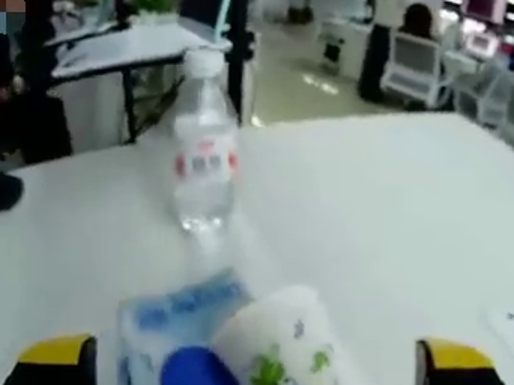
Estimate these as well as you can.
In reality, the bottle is 5 centimeters wide.
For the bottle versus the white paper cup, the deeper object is the bottle.
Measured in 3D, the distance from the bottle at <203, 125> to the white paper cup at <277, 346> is 18 centimeters.
